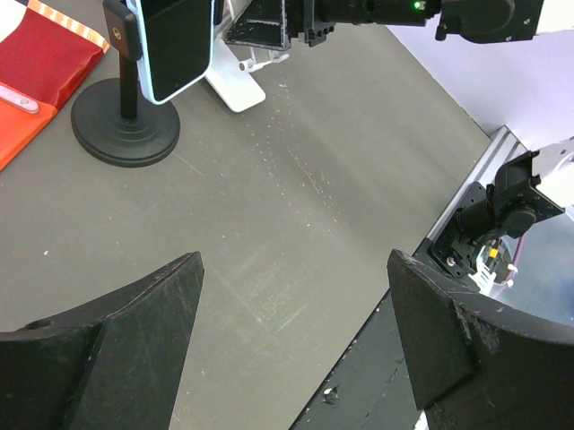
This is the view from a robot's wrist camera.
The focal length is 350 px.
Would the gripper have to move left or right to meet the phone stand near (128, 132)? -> left
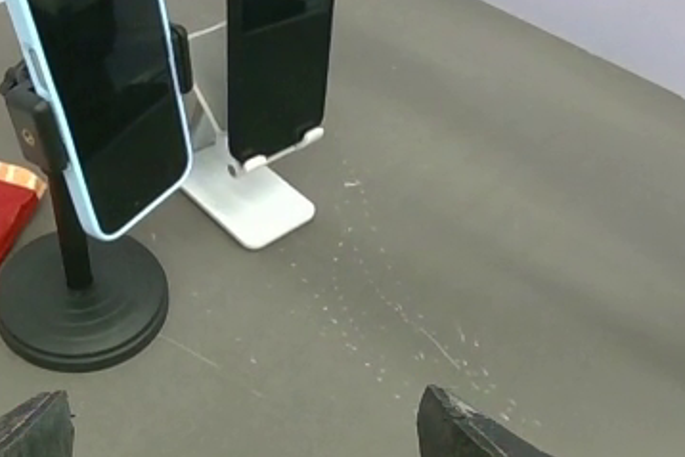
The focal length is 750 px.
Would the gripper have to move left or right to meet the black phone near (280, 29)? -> right
